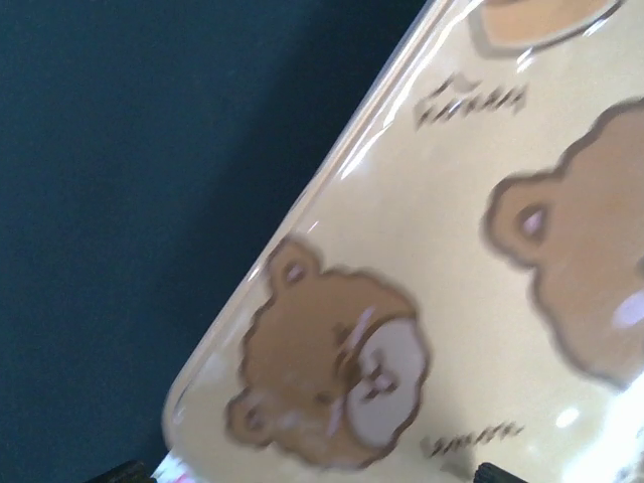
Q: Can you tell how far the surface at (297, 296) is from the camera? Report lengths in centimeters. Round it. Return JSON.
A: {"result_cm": 11}
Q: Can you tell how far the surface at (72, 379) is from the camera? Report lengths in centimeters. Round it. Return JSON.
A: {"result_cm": 19}
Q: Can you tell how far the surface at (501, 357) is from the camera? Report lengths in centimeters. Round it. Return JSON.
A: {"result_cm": 11}
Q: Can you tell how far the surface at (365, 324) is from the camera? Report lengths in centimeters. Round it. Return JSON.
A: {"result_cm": 11}
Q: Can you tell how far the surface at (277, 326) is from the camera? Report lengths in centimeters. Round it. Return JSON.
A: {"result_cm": 12}
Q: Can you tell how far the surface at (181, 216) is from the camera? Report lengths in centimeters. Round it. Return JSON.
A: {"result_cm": 18}
